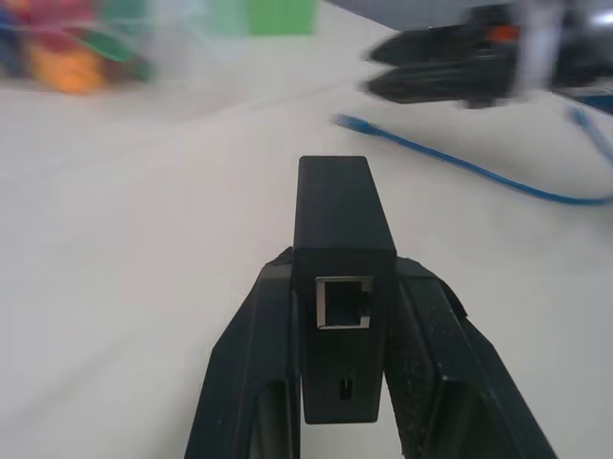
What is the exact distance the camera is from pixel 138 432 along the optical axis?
0.459 feet

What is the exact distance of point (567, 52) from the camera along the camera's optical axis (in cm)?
22.6

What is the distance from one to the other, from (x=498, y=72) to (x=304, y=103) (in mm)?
167

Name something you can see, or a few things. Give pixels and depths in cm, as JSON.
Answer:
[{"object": "box", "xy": [333, 206], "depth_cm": 9.0}]

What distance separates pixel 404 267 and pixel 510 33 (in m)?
0.211

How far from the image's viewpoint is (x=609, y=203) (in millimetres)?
313

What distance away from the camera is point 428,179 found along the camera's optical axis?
11.34 inches

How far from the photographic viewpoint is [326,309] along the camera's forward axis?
7.7 cm

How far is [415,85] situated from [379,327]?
0.209m

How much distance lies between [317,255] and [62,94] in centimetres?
31.5

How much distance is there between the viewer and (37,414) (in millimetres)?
139

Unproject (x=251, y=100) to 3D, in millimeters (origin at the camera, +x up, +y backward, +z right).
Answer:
(115, -333, -49)

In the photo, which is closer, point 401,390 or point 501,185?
point 401,390

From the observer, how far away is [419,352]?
0.212 feet

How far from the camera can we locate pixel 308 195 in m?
0.094

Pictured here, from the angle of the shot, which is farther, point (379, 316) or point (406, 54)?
point (406, 54)

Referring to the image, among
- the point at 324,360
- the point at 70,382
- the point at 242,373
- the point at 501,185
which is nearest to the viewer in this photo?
the point at 242,373

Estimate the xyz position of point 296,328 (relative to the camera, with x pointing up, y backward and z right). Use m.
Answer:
(-0.018, -0.069, -0.002)
